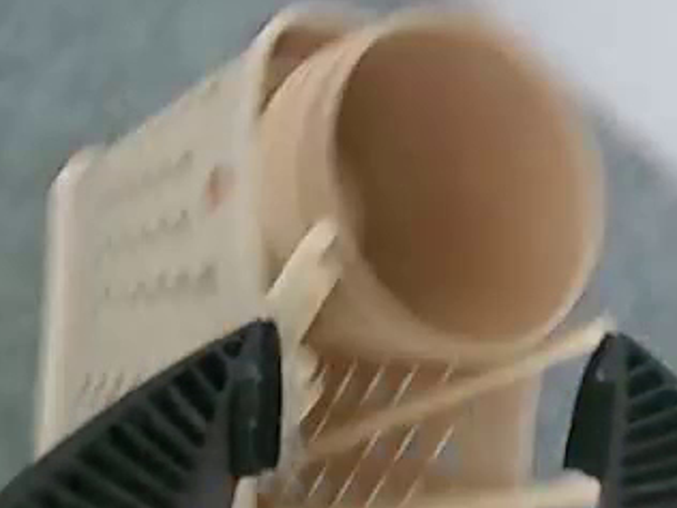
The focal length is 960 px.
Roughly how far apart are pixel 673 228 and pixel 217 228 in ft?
1.21

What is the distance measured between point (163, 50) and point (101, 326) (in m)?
0.13

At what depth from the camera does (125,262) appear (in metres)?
0.28

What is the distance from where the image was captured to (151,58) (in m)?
0.37

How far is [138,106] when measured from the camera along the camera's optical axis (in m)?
0.36

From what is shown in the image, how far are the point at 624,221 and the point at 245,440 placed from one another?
418 millimetres

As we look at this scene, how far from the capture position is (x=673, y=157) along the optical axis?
0.52m

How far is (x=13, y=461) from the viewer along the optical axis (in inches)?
12.71

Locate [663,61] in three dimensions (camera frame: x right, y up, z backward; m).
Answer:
(0.157, 0.093, -0.460)

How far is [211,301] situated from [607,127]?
0.34m

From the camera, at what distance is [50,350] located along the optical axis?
32.7cm

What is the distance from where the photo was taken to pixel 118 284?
0.28 meters

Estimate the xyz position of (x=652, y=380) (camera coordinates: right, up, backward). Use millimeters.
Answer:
(38, -15, -117)

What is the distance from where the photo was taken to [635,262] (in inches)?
19.72

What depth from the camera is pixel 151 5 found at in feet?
1.22

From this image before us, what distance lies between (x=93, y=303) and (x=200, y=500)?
8.15 inches

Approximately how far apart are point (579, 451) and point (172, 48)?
0.963 feet

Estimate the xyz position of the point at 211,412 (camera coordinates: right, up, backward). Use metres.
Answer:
(-0.015, -0.018, -0.113)
